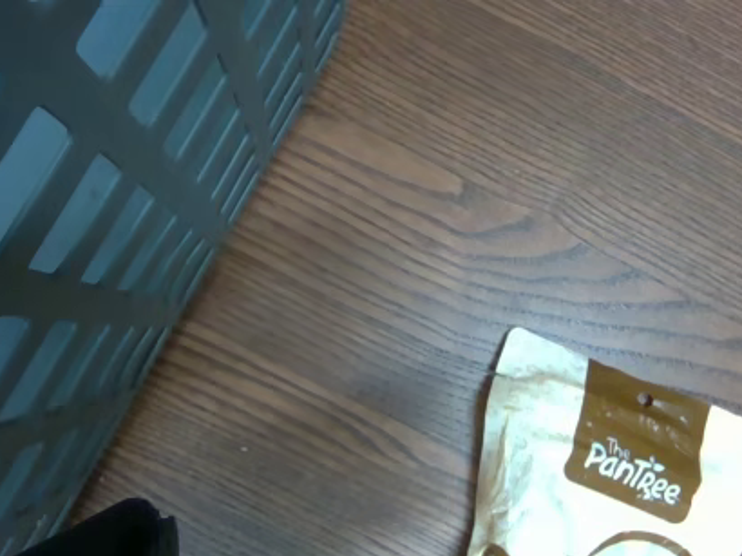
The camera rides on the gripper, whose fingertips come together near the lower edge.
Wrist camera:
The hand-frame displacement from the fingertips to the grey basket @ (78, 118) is 7.1 centimeters left, 5.9 centimeters up and 4.7 centimeters forward.
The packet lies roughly 20.4 centimeters from the fingertips.
